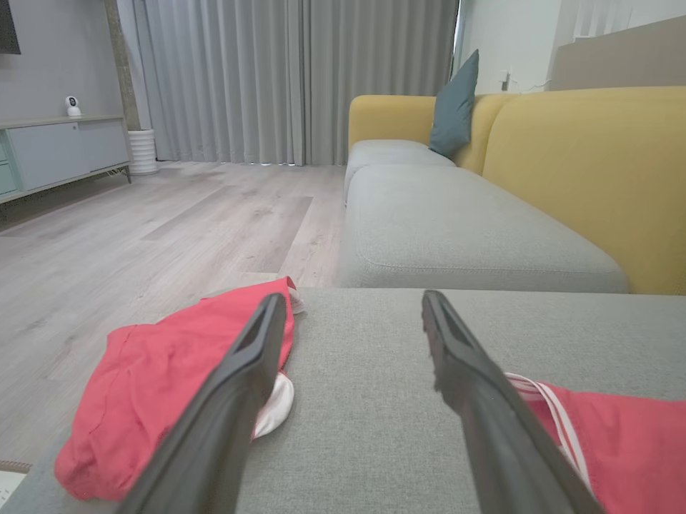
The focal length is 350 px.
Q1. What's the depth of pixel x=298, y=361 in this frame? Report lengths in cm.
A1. 34.2 cm or so.

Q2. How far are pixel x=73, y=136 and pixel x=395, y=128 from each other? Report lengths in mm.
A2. Roughly 2187 mm in a straight line.

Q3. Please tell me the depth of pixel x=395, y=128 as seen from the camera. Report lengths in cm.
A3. Roughly 276.3 cm from the viewpoint.

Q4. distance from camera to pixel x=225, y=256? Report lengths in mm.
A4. Maybe 1516 mm.

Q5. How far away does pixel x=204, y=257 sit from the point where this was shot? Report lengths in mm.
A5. Maybe 1497 mm.

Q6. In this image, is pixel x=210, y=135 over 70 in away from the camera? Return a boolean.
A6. true

